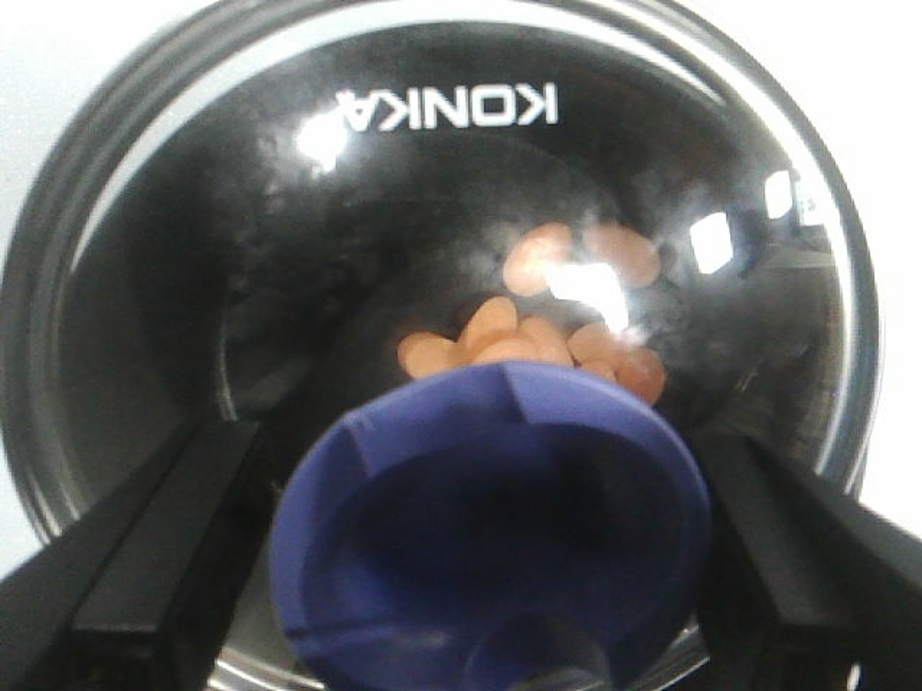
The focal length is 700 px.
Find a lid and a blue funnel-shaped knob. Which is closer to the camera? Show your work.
Lid: pixel (306, 186), depth ≈ 18.6 cm
Blue funnel-shaped knob: pixel (494, 526), depth ≈ 9.6 cm
Compare the depths: 9.6 < 18.6
Closer to the camera: blue funnel-shaped knob
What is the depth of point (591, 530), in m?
0.096
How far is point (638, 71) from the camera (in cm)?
12.6
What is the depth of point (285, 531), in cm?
8.7
